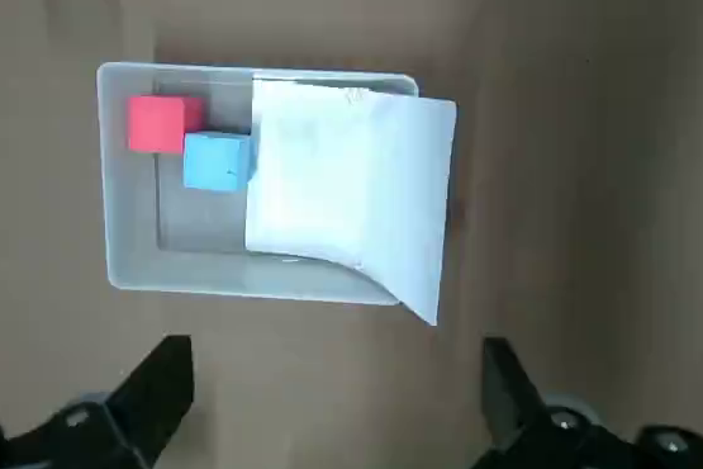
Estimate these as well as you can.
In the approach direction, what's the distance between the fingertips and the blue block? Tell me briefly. 39.4 cm from the fingertips.
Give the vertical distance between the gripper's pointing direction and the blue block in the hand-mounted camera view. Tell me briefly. 3.3 cm up relative to the gripper axis.
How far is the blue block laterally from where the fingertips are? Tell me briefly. 16.5 cm to the left, roughly.
